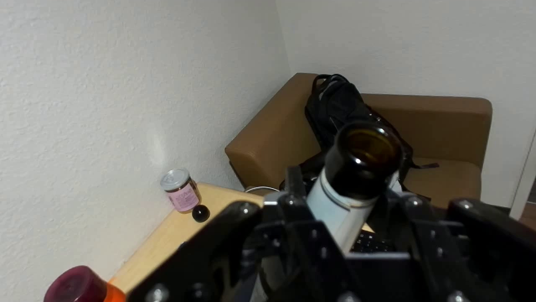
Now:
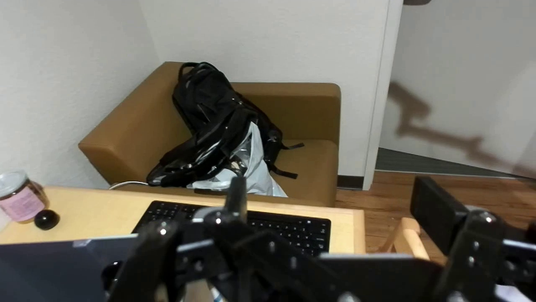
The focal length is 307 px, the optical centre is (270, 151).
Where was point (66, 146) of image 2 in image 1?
[214, 149]
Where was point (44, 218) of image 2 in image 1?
[199, 212]
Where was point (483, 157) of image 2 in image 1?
out of view
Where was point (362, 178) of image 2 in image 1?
[508, 209]
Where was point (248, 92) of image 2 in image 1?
[378, 105]
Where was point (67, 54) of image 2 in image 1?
[223, 69]
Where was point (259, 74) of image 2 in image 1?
[392, 86]
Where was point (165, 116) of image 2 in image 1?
[297, 127]
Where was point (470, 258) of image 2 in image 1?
on the gripper
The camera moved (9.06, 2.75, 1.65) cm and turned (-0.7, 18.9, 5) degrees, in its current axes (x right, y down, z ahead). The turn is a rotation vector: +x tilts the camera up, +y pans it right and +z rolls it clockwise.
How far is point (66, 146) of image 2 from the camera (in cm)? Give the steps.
Same point in image 1: (214, 149)
Lens distortion: small
With the camera's turn undone = (214, 149) rotated by (0.7, -18.9, -5) degrees = (98, 155)
Disparity in x = 98 − 66 = 32 px
Pixels from centre = 98 − 270 = -172 px
Depth = (focal length × move right − pixels from centre × move ahead) / disparity = (307 × 9.06 − (-172) × 1.65) / 32 = (2781.42 − (-283.8)) / 32 = 3065.22 / 32 = 95.8 cm
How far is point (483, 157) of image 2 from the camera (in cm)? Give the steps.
Same point in image 1: out of view, so can't triangulate
Depth by eye ≈ 176.9 cm
